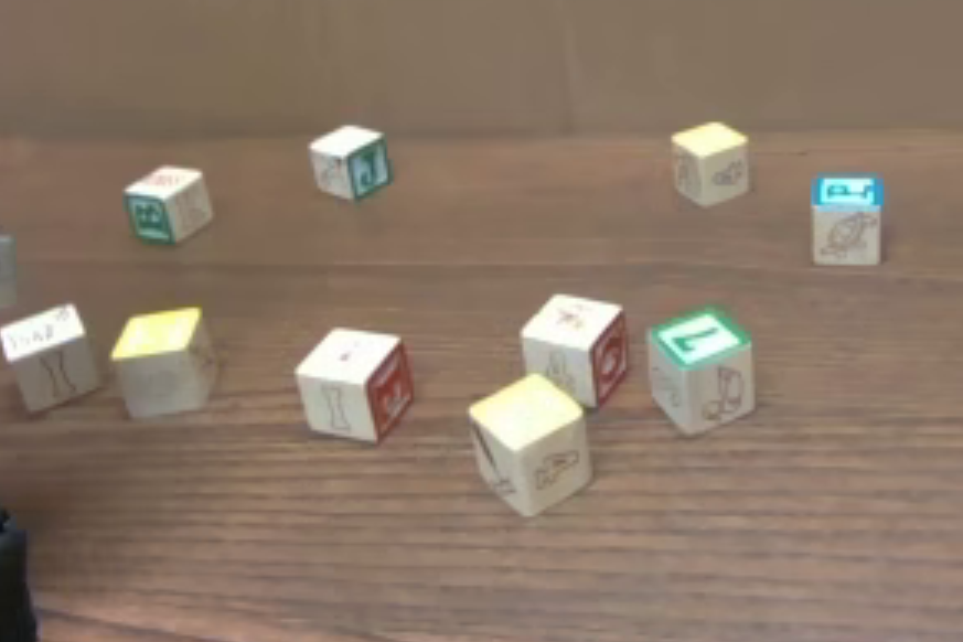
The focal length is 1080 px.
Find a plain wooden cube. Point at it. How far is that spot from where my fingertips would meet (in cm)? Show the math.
Where the fingertips would meet: at (587, 562), depth: about 9.5 cm
Plain wooden cube: at (521, 421), depth: about 36.2 cm
Forward = object depth - fingertip depth = 36.2 - 9.5 = 26.7 cm
Right of the fingertips: about -2.3 cm
Down from the fingertips: about 5.1 cm
Distance = sqrt(forward^2 + right^2 + down^2) = sqrt(26.7^2 + (-2.3)^2 + 5.1^2) = 27.3 cm
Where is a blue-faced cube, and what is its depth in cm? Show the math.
Position in the image: (845, 193)
Edge pixels: (847, 177), (847, 263)
Apparent size = 263 - 177 = 86 px
Actual size: about 3.9 cm
Distance from the camera = focal length * actual size / apparent size = 1080 * 3.9 / 86 = 49.0 cm
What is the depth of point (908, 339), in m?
0.431
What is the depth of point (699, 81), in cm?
63.1
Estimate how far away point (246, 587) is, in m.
0.345
